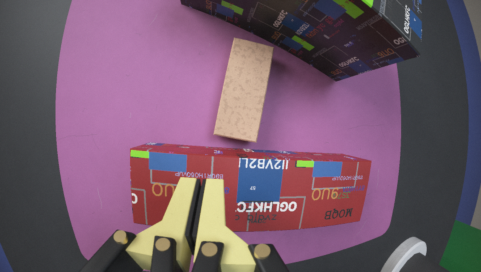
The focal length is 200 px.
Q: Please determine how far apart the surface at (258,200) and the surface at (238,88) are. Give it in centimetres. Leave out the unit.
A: 7.1
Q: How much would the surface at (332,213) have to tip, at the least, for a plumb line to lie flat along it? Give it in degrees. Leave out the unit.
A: 90
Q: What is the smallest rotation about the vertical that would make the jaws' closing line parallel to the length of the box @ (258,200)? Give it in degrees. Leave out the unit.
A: 3
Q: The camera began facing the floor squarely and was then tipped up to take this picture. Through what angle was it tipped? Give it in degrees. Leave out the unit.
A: 8
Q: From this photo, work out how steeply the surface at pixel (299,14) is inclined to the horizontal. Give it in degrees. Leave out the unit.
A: 90
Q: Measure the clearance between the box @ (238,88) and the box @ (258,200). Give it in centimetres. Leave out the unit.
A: 0.6
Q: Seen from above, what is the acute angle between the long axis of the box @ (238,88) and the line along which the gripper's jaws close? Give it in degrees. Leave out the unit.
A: 80
